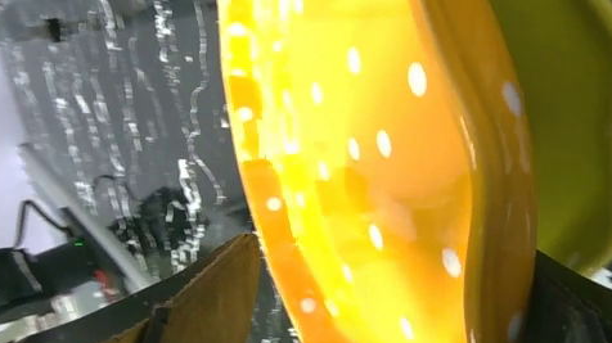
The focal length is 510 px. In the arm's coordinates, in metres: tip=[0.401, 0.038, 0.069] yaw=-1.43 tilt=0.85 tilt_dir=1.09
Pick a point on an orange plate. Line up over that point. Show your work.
Orange plate: at (379, 122)
Going straight down, the gripper lands at: (405, 228)
Offset right in the picture ≈ -0.012 m
Offset up in the picture ≈ 0.031 m
Picture right, in the arm's axes = (cos(yaw), sin(yaw)) = (cos(-1.43), sin(-1.43)) = (0.140, -0.990)
Picture up, in the arm's axes = (-sin(yaw), cos(yaw)) = (0.990, 0.140)
Move = offset right · picture right + offset up · picture up = -0.012 · (0.140, -0.990) + 0.031 · (0.990, 0.140) = (0.029, 0.016) m
Target = tip + move = (0.401, 0.038) + (0.029, 0.016) = (0.430, 0.054) m
Length of the move = √(0.029² + 0.016²) = 0.033 m
Lined up before the move (within 0.02 m)? 0.033 ≥ 0.02, so no
